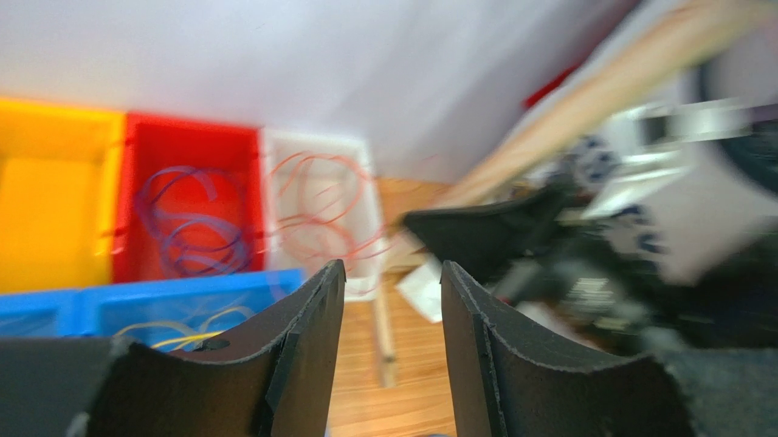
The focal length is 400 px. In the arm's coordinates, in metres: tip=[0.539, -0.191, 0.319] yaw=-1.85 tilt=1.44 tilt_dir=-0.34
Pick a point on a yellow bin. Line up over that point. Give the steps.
Yellow bin: at (50, 200)
Where the gripper would land: (271, 387)
Error right in the image ≈ -0.234 m
Error up in the image ≈ 0.148 m
Image right, in the arm's axes = (cos(yaw), sin(yaw)) = (cos(-1.85), sin(-1.85)) = (-0.276, -0.961)
Image up, in the arm's axes = (-sin(yaw), cos(yaw)) = (0.961, -0.276)
Move = error right × image right + error up × image up = -0.234 × (-0.276, -0.961) + 0.148 × (0.961, -0.276) = (0.207, 0.184) m
New position = tip + move = (0.539, -0.191) + (0.207, 0.184) = (0.746, -0.007) m
Distance to move = √(0.207² + 0.184²) = 0.277 m
Lined up already (within 0.02 m)? 0.277 ≥ 0.02, so no
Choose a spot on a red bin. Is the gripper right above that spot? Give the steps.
Red bin: at (187, 146)
Where the gripper would land: (271, 387)
Error right in the image ≈ -0.129 m
Error up in the image ≈ 0.216 m
Image right, in the arm's axes = (cos(yaw), sin(yaw)) = (cos(-1.85), sin(-1.85)) = (-0.276, -0.961)
Image up, in the arm's axes = (-sin(yaw), cos(yaw)) = (0.961, -0.276)
Move = error right × image right + error up × image up = -0.129 × (-0.276, -0.961) + 0.216 × (0.961, -0.276) = (0.243, 0.064) m
New position = tip + move = (0.539, -0.191) + (0.243, 0.064) = (0.782, -0.127) m
Distance to move = √(0.243² + 0.064²) = 0.251 m
Lined up (within 0.02 m)? 0.251 ≥ 0.02, so no
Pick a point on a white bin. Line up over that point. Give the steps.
White bin: at (360, 155)
Where the gripper would land: (271, 387)
Error right in the image ≈ 0.049 m
Error up in the image ≈ 0.244 m
Image right, in the arm's axes = (cos(yaw), sin(yaw)) = (cos(-1.85), sin(-1.85)) = (-0.276, -0.961)
Image up, in the arm's axes = (-sin(yaw), cos(yaw)) = (0.961, -0.276)
Move = error right × image right + error up × image up = 0.049 × (-0.276, -0.961) + 0.244 × (0.961, -0.276) = (0.221, -0.114) m
New position = tip + move = (0.539, -0.191) + (0.221, -0.114) = (0.760, -0.305) m
Distance to move = √(0.221² + (-0.114)²) = 0.249 m
Lined up already (within 0.02 m)? 0.249 ≥ 0.02, so no
